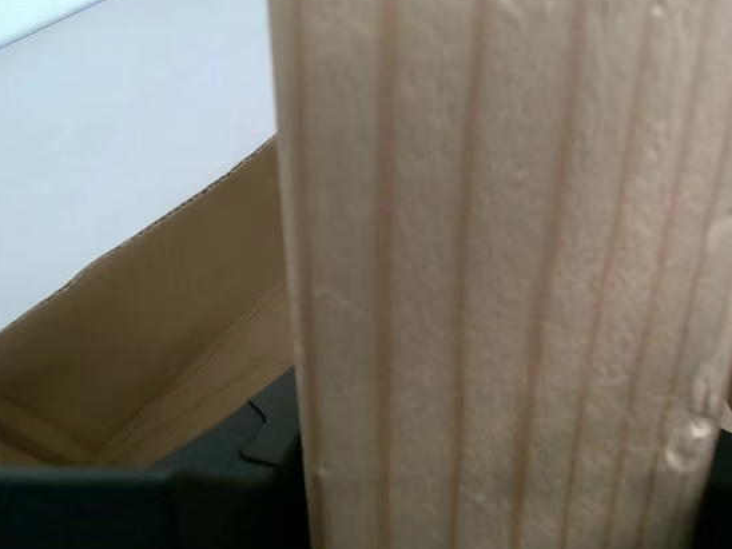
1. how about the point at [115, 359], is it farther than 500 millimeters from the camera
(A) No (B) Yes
A
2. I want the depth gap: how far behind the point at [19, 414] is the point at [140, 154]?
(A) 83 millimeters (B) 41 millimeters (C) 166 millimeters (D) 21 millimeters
C
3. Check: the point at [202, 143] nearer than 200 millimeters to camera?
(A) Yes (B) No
B
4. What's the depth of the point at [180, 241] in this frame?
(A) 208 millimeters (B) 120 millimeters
A
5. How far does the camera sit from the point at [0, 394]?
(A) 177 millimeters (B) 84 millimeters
A
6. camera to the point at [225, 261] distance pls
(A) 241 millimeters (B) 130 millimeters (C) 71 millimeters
A
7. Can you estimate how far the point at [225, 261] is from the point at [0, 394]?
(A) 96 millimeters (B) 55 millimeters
A
